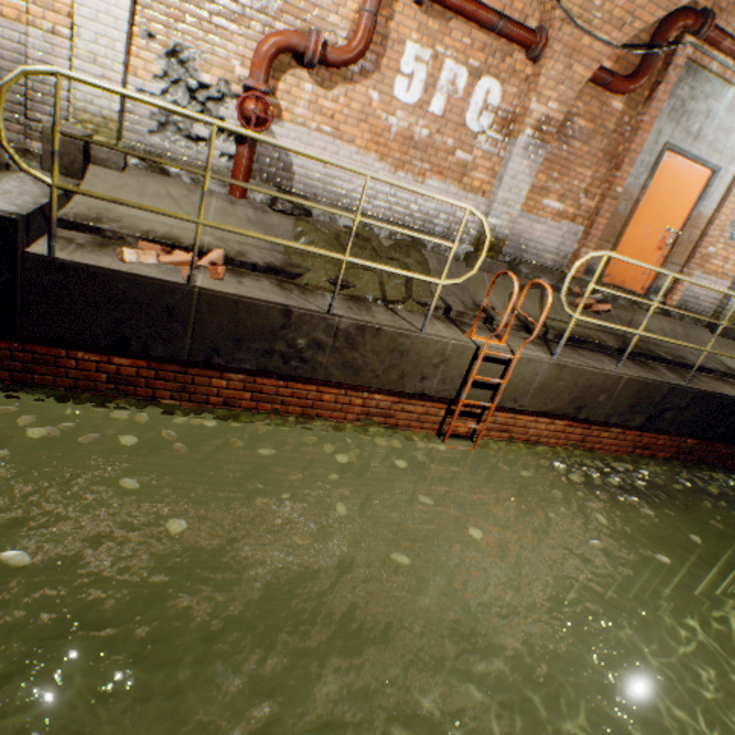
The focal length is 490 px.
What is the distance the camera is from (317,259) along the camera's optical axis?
5.51 metres

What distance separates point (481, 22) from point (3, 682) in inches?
354

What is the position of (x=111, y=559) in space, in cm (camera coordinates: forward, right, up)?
(548, -278, -210)

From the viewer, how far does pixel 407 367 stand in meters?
5.10

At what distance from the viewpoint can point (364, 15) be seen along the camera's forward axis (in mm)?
5370

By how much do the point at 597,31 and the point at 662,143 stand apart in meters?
2.17

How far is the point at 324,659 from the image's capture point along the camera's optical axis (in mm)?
6487

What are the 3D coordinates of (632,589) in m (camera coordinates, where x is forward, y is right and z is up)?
(8.61, 4.86, -4.07)

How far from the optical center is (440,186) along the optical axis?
21.7ft

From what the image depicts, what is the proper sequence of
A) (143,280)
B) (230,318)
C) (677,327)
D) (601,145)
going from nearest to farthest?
1. (143,280)
2. (230,318)
3. (601,145)
4. (677,327)

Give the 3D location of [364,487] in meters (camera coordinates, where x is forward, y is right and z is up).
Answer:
(5.86, -0.02, -1.45)

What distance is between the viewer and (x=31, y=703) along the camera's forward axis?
5315mm

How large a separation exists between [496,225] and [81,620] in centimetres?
719

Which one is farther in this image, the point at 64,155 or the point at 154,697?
the point at 154,697

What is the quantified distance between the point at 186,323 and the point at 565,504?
5.70 m

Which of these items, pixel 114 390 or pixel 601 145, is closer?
pixel 114 390

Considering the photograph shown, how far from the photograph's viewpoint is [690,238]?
7.85 meters

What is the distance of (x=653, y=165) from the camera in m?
7.06

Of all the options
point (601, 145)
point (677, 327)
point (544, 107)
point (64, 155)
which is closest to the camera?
point (64, 155)

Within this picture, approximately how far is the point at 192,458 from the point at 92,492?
3.29 ft

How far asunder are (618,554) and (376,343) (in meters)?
6.16

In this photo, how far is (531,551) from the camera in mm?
7299

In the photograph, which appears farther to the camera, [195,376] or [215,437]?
[215,437]
